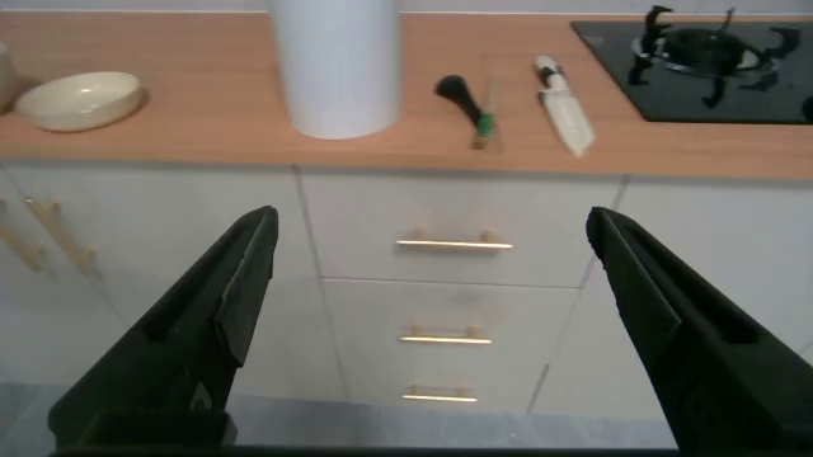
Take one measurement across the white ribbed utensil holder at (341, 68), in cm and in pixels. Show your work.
Physical size ≈ 12.9 cm
Opposite edges: (280, 70), (400, 67)
Apparent size = sqrt((400 - 280)^2 + (70 - 67)^2) = 120 px
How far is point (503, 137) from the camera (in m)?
0.47
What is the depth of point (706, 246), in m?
0.51
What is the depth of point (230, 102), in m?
0.53
